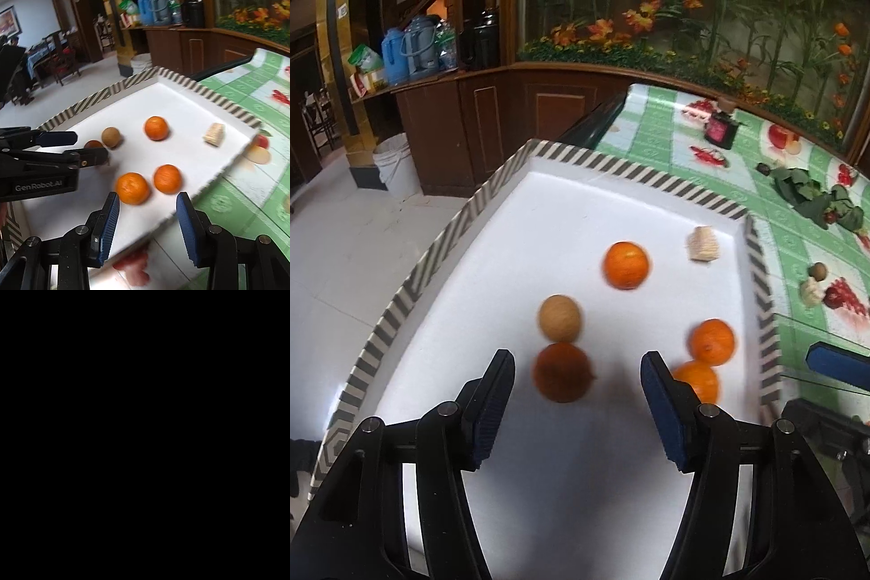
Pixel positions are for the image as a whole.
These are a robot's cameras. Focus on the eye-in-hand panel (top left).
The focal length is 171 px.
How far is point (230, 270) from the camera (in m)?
0.05
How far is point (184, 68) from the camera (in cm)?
131.6
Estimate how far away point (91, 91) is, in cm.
209.4
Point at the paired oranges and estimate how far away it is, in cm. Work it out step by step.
Location: (133, 188)
Opposite edges: (123, 174), (142, 203)
Size in the image = sqrt((142 - 123)^2 + (203 - 174)^2) = 35 px
Actual size ≈ 3.5 cm
Distance = focal length * actual size / size in the image = 171 * 3.5 / 35 = 17.1 cm
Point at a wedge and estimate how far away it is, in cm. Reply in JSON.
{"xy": [214, 134], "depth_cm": 19.5}
